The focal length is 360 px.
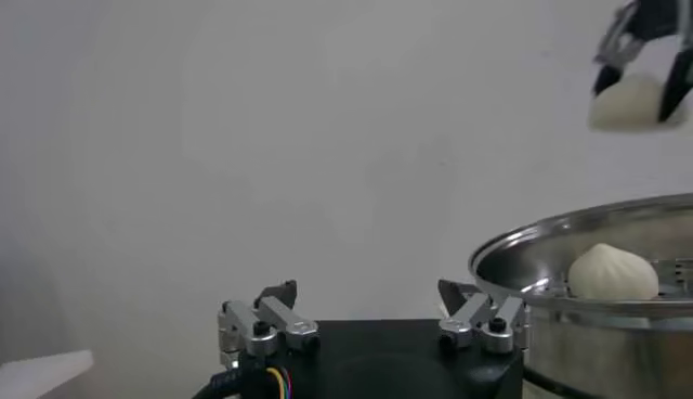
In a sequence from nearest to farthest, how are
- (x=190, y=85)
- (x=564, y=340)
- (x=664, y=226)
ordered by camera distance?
1. (x=564, y=340)
2. (x=664, y=226)
3. (x=190, y=85)

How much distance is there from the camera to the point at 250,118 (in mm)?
615

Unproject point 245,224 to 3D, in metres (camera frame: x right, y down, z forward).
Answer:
(-0.185, 0.039, 0.631)

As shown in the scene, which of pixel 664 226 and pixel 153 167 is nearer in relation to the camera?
pixel 664 226

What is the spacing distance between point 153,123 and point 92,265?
0.911ft

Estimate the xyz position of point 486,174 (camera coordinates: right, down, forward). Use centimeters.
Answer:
(24.2, -5.1, 62.8)

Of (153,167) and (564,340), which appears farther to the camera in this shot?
(153,167)

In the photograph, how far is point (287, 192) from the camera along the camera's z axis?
0.63m

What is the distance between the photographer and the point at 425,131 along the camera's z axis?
0.62 metres

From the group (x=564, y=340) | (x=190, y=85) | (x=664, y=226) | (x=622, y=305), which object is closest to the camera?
(x=622, y=305)

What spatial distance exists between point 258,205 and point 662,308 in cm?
55.1

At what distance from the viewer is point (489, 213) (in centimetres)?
63.3

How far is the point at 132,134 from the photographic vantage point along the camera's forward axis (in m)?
0.61

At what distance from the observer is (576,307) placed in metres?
0.22

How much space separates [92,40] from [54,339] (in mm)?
535

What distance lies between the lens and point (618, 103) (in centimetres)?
34.0

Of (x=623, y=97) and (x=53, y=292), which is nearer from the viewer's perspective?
(x=623, y=97)

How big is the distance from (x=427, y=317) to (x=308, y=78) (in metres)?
0.47

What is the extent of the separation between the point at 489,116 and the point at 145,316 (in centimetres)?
71.2

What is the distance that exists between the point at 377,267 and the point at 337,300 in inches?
3.73

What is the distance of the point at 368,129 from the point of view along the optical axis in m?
0.62

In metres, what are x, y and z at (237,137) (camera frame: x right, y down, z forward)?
(-0.195, -0.114, 0.617)

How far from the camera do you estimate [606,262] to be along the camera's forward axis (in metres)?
0.35
